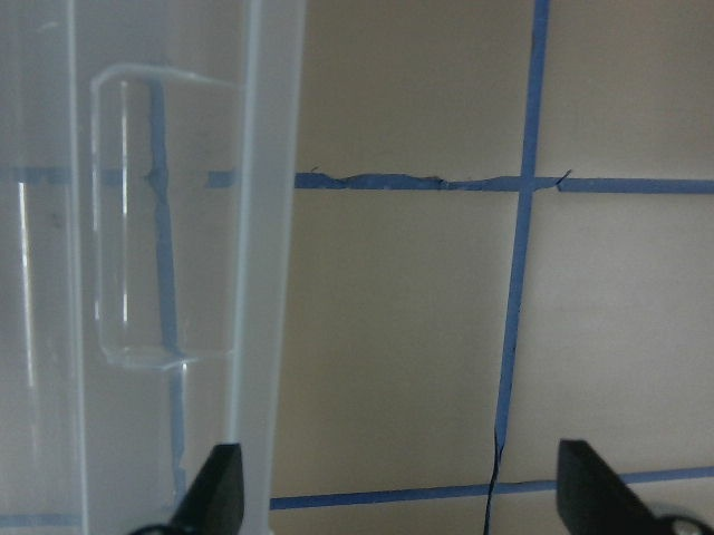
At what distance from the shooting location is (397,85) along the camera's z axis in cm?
32.5

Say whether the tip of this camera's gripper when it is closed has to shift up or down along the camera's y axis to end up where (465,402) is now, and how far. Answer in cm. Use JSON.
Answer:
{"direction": "down", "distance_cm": 4.4}

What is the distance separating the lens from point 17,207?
313 millimetres

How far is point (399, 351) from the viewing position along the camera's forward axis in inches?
14.50

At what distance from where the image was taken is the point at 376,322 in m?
0.36

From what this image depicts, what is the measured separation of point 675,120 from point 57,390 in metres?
0.46

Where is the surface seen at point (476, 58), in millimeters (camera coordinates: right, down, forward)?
(72, -131, 327)

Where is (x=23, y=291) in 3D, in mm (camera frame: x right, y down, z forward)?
(-215, 17, 325)

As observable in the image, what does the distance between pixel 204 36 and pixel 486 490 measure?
38.1 centimetres

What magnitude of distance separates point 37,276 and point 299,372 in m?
0.18

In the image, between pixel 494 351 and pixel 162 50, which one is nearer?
pixel 162 50

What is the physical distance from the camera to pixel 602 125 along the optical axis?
1.144 feet

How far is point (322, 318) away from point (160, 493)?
17.5cm

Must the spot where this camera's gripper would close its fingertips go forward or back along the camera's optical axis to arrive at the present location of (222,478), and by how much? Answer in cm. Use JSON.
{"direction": "back", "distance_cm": 3.4}

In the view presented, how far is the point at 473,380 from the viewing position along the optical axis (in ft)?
1.25

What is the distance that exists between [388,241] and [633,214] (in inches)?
6.97

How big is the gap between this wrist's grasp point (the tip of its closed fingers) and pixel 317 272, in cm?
20.0

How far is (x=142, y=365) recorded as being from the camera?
1.135ft

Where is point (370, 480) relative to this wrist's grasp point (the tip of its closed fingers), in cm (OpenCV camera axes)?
(-0.5, 10.4, 23.0)

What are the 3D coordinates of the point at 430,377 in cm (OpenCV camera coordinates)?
(4.8, 8.3, 37.6)

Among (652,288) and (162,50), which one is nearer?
(162,50)

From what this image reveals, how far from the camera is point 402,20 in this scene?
31.6 cm

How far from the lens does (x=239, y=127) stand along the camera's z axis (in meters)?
0.32

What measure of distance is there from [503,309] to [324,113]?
0.607 feet
